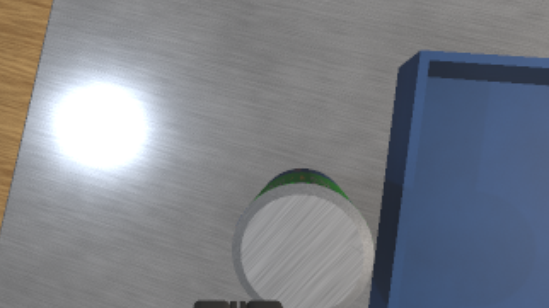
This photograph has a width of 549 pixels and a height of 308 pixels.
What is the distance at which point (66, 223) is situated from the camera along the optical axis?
35.0 centimetres

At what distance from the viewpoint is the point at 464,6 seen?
0.337m

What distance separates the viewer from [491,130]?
335 mm

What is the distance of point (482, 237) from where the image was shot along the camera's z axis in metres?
0.336

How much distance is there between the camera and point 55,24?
1.143 ft

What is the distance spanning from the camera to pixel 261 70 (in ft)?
1.125

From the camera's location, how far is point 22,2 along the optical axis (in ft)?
3.210
